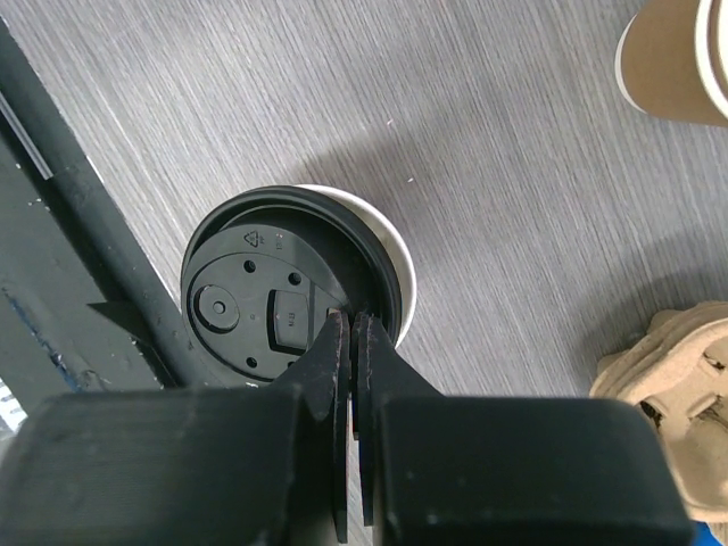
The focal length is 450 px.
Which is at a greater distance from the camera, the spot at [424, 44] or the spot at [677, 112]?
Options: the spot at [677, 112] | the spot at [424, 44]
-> the spot at [424, 44]
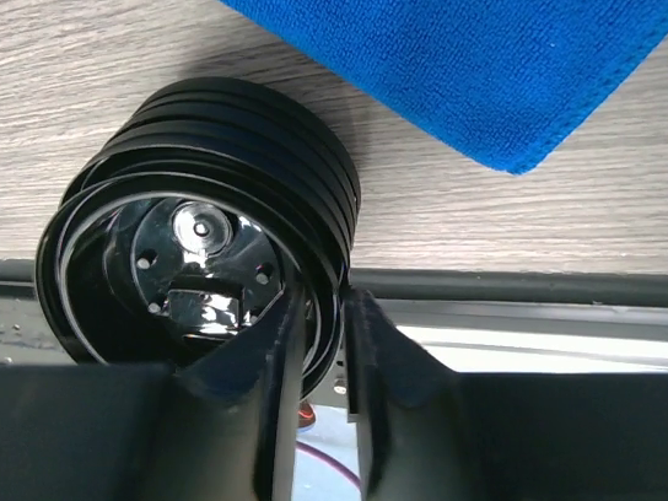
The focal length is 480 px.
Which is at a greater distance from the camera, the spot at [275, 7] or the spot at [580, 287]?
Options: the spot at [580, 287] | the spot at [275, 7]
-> the spot at [580, 287]
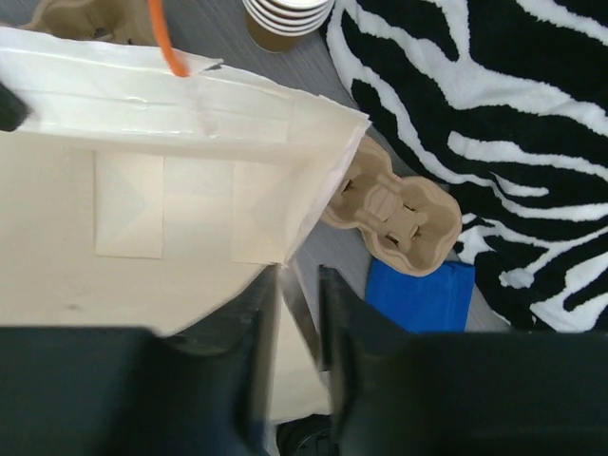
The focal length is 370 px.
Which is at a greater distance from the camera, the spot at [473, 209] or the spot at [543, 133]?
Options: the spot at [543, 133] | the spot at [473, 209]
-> the spot at [473, 209]
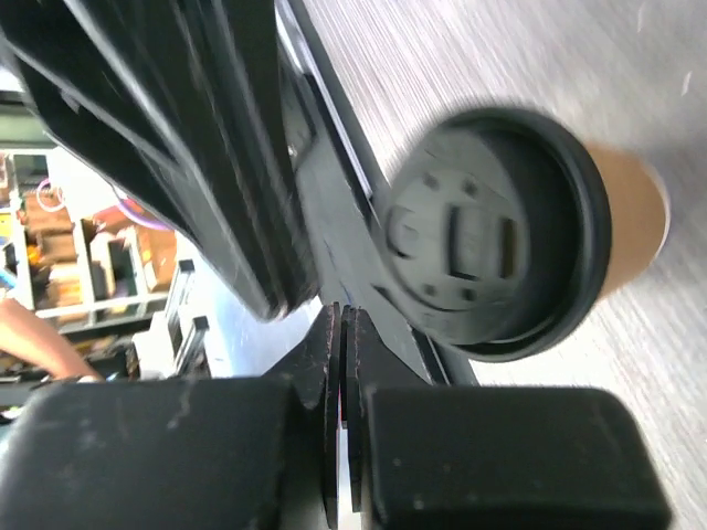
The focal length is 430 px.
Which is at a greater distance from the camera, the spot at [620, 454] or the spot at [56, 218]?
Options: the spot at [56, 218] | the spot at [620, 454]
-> the spot at [56, 218]
